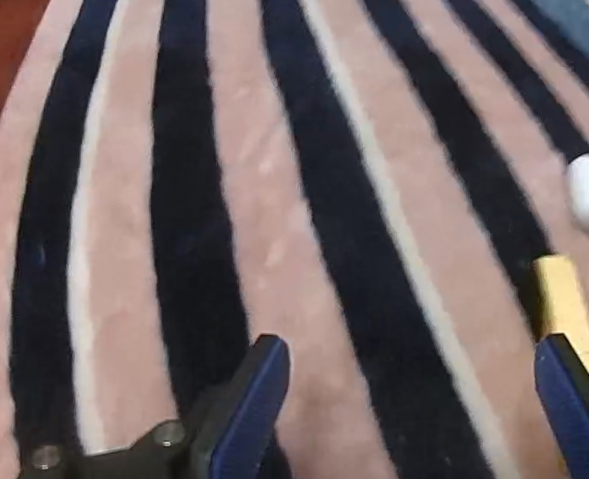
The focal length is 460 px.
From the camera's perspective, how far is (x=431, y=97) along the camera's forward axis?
23.2 centimetres

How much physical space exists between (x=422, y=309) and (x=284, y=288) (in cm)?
5.3

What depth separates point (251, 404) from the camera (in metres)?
0.095

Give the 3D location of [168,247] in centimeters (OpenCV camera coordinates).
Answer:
(-5.2, 0.4, 18.2)

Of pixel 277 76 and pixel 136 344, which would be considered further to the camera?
pixel 277 76

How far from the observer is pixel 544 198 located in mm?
197

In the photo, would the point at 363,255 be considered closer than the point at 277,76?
Yes

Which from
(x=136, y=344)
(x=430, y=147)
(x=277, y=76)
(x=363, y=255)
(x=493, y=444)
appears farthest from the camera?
(x=277, y=76)

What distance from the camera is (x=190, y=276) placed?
17.5 cm

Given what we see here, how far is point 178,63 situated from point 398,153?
0.451 feet

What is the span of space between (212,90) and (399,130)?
101mm

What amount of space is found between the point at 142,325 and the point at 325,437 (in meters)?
0.077

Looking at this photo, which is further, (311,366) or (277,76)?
(277,76)

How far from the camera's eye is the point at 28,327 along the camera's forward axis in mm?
163

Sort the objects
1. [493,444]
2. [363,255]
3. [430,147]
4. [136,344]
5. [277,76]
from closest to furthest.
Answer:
[493,444]
[136,344]
[363,255]
[430,147]
[277,76]

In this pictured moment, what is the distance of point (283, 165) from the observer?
0.205 meters

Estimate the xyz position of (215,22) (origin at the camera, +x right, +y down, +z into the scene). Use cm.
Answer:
(-5.7, -13.6, 27.0)

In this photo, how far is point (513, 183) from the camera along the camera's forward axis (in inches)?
7.94

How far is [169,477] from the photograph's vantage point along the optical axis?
7.1 centimetres

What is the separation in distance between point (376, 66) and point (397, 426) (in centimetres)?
19.2

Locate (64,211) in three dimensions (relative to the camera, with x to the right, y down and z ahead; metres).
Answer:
(-0.107, -0.011, 0.191)

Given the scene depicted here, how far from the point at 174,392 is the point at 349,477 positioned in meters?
0.066

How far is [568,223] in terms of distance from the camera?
190 millimetres
